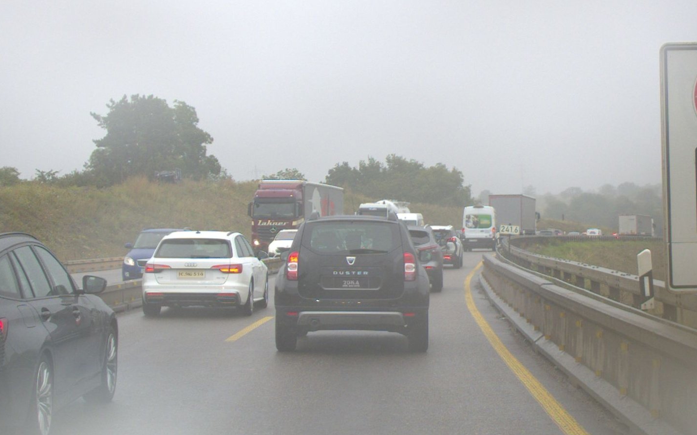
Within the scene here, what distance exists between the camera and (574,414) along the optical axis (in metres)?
13.5

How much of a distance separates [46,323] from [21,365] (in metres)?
0.28

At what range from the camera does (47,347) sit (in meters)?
9.48

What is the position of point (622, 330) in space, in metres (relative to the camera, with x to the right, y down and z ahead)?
(2.22, 0.91, 13.56)

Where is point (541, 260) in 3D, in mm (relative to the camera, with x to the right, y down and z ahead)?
(1587, 353, 13697)

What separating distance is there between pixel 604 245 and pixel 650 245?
37 centimetres

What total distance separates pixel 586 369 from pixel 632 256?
994 mm

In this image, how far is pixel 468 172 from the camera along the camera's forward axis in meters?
13.6

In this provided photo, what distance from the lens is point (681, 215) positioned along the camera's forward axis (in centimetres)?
1344

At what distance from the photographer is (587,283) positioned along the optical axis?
44.8 ft

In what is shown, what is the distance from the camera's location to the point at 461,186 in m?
13.7

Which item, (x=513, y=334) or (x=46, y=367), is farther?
(x=513, y=334)

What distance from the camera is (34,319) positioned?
9.28 metres

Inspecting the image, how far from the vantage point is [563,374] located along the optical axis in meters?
13.6

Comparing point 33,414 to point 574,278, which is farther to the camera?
point 574,278

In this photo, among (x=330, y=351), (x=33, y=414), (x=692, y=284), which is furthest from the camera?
(x=330, y=351)

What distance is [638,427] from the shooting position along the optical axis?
44.1 feet

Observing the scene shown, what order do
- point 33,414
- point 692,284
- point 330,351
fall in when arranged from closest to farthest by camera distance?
point 33,414, point 692,284, point 330,351

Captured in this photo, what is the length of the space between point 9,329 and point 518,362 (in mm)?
5453

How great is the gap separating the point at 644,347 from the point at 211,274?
13.8 metres

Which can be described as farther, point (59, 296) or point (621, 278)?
point (621, 278)

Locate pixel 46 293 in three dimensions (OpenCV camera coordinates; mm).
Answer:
(-1732, 431, 9543)

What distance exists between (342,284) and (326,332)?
0.76 m
